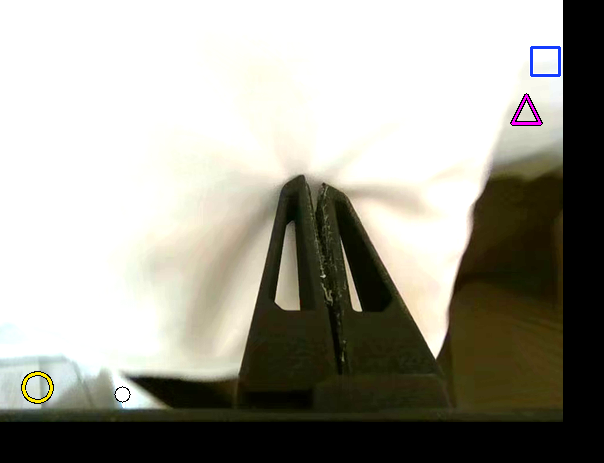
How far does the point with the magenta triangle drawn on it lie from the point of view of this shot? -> 17cm
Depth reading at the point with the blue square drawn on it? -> 14cm
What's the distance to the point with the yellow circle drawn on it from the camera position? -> 43cm
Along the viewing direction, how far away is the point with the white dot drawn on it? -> 43cm
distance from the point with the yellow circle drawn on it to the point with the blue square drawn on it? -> 54cm
